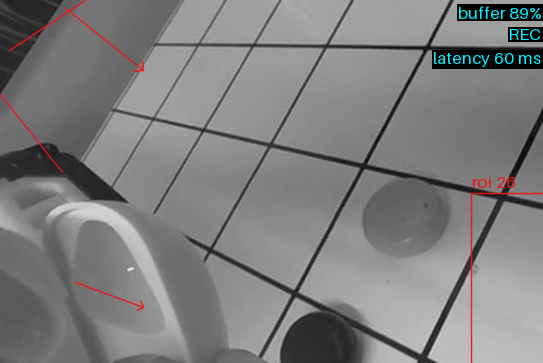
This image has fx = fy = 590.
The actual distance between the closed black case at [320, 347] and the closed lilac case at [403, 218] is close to 8.9 centimetres.
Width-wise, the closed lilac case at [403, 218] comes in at 4.8 centimetres.
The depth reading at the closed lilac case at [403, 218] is 34.0 centimetres.
